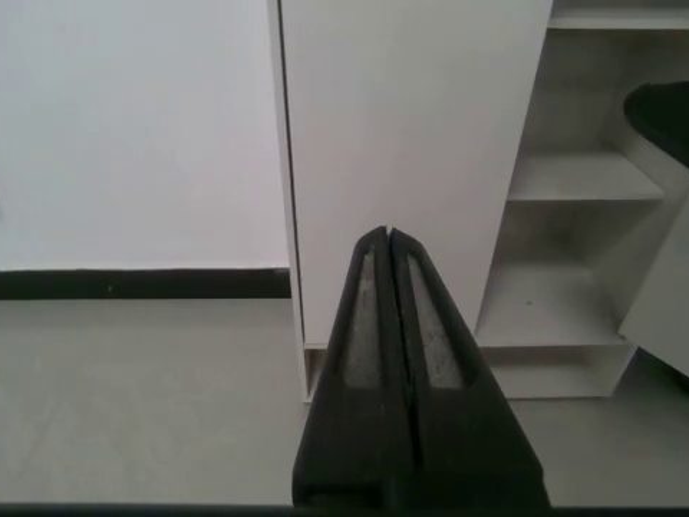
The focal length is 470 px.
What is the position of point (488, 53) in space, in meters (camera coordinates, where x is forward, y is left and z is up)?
(0.408, -0.126, 0.180)

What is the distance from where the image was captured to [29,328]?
0.797 meters

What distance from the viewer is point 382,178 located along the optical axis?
47.5cm

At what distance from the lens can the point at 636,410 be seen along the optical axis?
716 mm

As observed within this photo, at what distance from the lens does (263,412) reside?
69.3 cm

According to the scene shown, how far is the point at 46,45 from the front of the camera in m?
0.628

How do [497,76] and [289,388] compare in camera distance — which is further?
[289,388]

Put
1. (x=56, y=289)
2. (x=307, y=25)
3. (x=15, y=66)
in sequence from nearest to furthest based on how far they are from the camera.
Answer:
(x=307, y=25)
(x=15, y=66)
(x=56, y=289)

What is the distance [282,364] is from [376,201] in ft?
1.230

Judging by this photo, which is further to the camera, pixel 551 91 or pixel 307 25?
pixel 551 91

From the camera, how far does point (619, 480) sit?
0.637 m

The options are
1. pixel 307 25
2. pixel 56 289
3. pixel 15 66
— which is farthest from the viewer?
pixel 56 289

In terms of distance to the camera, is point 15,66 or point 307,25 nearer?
point 307,25

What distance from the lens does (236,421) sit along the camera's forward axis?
0.683 m

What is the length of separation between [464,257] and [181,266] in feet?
1.656

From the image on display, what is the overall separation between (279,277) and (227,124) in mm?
277

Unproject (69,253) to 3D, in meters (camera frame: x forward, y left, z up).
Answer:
(0.799, 0.472, 0.009)

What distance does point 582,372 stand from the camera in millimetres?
748

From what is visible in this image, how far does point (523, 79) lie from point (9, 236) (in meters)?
0.817

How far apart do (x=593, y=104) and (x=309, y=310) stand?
52.4 cm

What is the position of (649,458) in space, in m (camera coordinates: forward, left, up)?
(0.658, -0.442, -0.291)

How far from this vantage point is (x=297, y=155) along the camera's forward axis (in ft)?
1.495

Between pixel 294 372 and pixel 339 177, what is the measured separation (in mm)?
387
